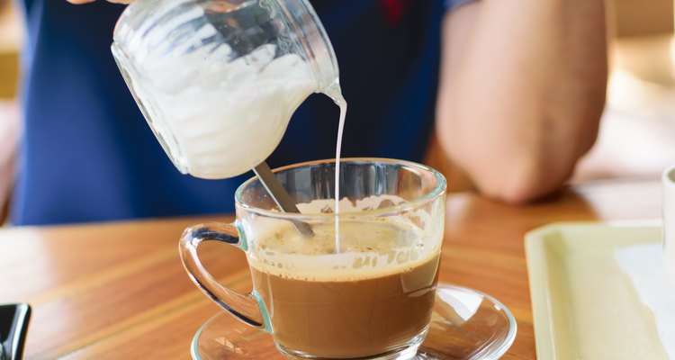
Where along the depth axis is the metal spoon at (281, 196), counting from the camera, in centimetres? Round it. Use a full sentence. From the lens, the metal spoon at (281, 196) is about 48 cm away.
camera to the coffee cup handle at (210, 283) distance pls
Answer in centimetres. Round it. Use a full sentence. The coffee cup handle at (210, 283) sits 48 cm from the camera.
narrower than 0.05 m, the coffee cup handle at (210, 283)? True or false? true
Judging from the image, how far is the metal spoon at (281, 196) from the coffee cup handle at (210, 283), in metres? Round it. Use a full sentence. The coffee cup handle at (210, 283) lies at a distance from the metal spoon at (281, 196) of about 0.05 m.
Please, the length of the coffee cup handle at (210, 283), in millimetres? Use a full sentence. Tip to tip, the coffee cup handle at (210, 283) measures about 53 mm.
